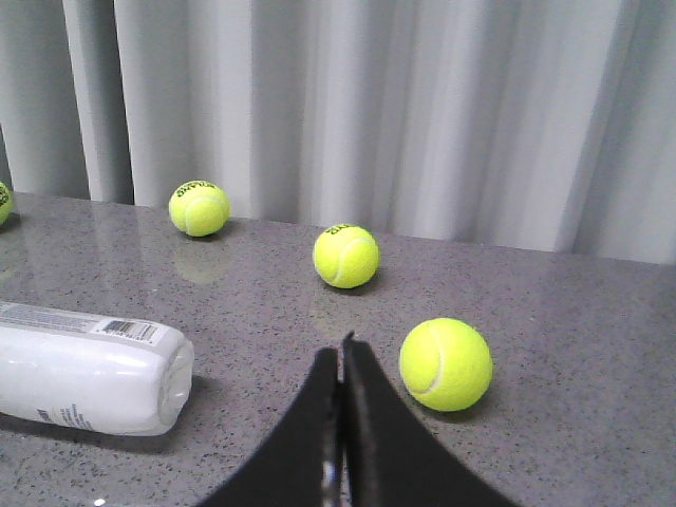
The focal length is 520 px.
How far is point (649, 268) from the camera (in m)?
0.626
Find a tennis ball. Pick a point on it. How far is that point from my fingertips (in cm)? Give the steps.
Where the fingertips would meet: pixel (347, 384), depth ≈ 11.7 cm
Tennis ball: pixel (445, 356), depth ≈ 35.6 cm
Forward = object depth - fingertip depth = 35.6 - 11.7 = 23.9 cm
Right of the fingertips ≈ 7.2 cm
Down from the fingertips ≈ 4.7 cm
Distance = √(forward² + right² + down²) = √(23.9² + 7.2² + 4.7²) = 25.4 cm
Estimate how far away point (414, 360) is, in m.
0.368
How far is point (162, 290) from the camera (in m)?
0.507
